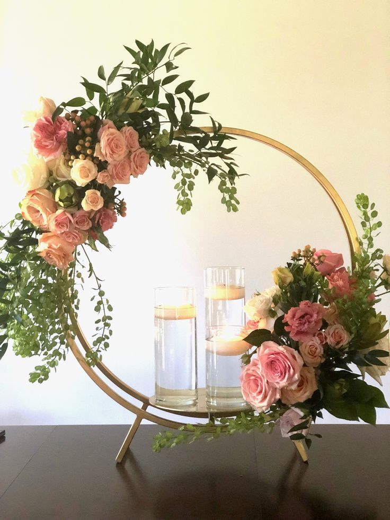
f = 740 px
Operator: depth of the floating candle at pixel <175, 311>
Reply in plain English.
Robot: Depth: 1.37 m.
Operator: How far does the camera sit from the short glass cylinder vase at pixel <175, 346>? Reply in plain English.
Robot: 1.38 m, roughly.
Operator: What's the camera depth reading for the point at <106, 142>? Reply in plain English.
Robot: Approximately 1.22 m.
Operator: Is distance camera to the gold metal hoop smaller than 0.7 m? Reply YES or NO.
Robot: NO.
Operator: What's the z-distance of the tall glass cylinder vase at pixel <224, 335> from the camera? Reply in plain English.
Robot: Maybe 1.39 m.
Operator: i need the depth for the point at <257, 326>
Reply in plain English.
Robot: I'd estimate 1.32 m.
